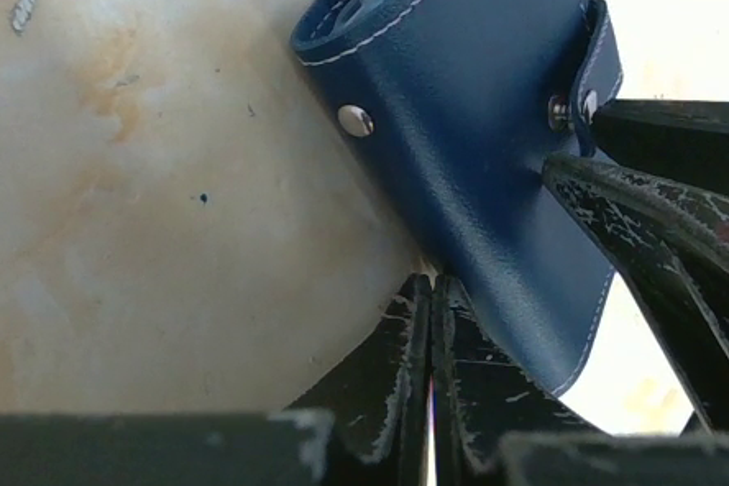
The wallet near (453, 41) is how far from the camera? Measure in mm. -> around 132 millimetres
